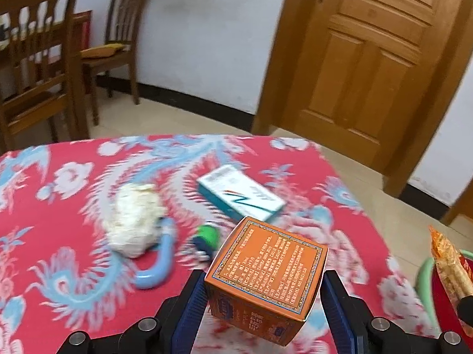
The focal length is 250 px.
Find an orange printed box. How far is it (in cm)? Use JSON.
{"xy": [268, 278], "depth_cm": 11.0}
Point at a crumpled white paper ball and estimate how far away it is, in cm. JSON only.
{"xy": [134, 221], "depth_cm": 18.6}
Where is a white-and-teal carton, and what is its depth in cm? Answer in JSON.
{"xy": [240, 192], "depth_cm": 27.0}
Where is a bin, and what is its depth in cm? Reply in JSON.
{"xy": [425, 274], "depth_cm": 29.9}
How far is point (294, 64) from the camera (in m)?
1.310
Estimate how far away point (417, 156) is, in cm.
117.9
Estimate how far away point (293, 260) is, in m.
0.118
